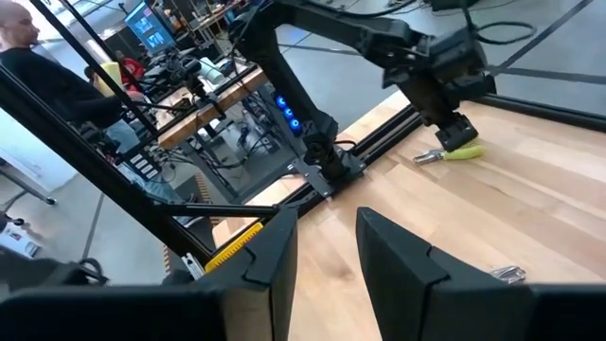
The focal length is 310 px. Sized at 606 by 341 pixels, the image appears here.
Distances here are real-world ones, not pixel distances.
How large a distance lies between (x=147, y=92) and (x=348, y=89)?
1799 mm

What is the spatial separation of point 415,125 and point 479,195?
268mm

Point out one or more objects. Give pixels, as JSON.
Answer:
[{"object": "pliers", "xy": [455, 154]}]

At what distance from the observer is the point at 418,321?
0.064 m

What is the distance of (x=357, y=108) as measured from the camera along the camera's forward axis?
265.6 cm

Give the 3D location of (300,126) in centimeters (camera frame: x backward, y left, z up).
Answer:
(-68.7, 0.3, 9.4)

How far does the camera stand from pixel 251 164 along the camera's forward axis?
2.381 metres

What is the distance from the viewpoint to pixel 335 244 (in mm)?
615

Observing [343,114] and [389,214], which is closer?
[389,214]

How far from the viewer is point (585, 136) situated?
0.527 meters

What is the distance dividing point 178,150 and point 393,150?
1.467 meters

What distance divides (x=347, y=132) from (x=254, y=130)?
6.602 feet

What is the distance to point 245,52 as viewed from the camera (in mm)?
563

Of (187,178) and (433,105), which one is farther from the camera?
(187,178)

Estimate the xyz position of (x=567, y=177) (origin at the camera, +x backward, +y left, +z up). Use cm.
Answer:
(-49.0, -42.8, -1.4)

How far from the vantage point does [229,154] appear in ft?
8.811

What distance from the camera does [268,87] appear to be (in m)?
2.457

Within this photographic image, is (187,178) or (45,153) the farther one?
(45,153)
